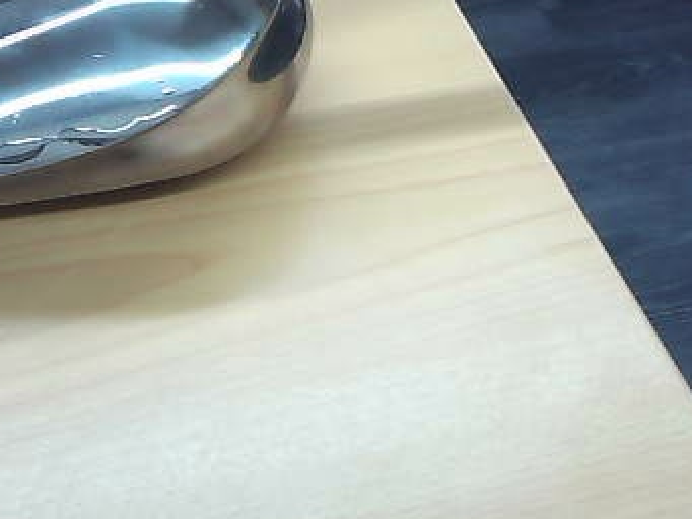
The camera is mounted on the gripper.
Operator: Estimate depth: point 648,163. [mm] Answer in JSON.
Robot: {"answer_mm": 1369}
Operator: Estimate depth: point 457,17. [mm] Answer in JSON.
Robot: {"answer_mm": 347}
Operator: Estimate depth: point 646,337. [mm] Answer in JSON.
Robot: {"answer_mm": 246}
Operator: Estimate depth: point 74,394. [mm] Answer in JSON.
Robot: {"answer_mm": 242}
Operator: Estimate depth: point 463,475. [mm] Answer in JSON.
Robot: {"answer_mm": 223}
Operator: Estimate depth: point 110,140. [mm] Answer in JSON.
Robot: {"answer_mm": 265}
